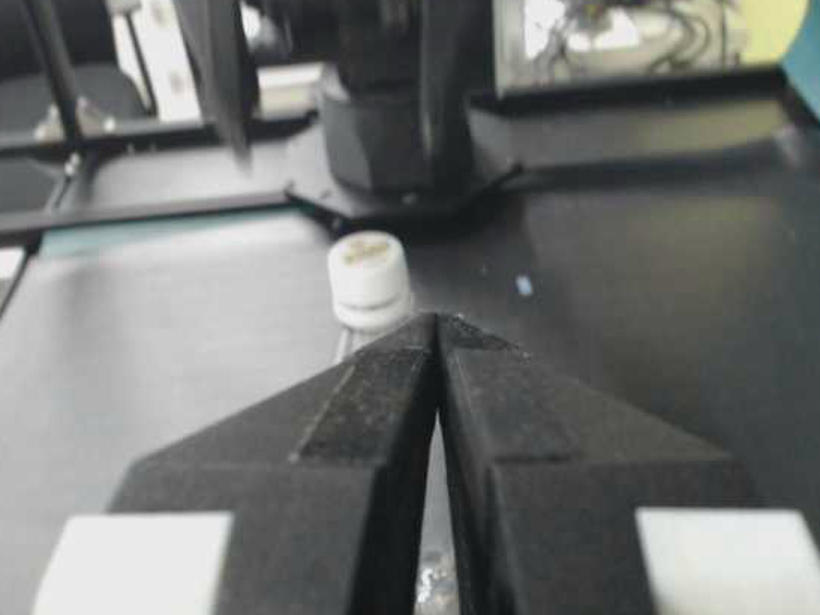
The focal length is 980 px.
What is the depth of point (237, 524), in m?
0.079
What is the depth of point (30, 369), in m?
0.689
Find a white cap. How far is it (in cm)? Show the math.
Location: (366, 261)
Edge pixels: (363, 233), (376, 330)
Size in pixels = sqrt((376 - 363)^2 + (330 - 233)^2) = 98 px
True size: about 4.0 cm
Distance from the camera = focal length * true size / size in pixels = 980 * 4.0 / 98 = 40.0 cm
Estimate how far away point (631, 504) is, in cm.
8.1
